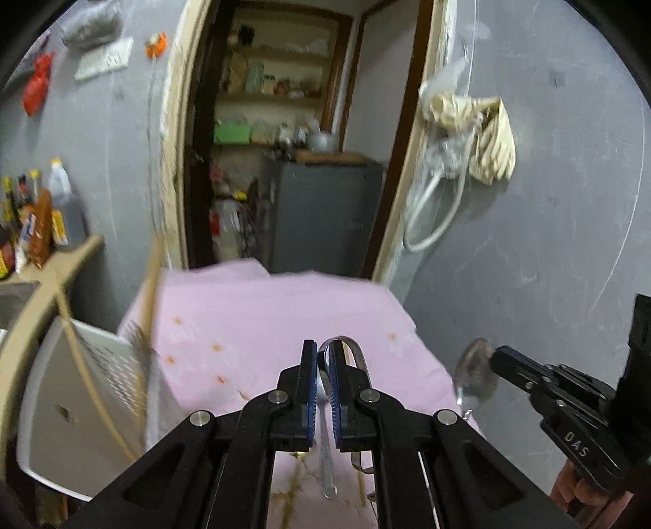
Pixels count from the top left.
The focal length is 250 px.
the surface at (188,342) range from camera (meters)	0.299
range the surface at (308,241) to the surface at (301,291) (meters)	0.739
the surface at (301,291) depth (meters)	0.428
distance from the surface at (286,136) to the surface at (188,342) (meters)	1.691
